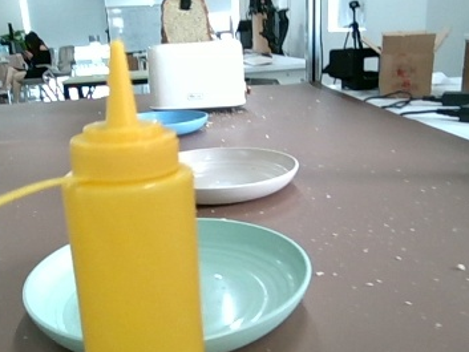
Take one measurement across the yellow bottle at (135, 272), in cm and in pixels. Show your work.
Real size ≈ 4.4 cm
Endpoints: (75, 280), (197, 264)
Apparent size = √((197 - 75)² + (280 - 264)²) = 123 px
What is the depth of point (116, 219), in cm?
17.1
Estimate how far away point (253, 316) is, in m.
0.328
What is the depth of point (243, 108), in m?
1.264
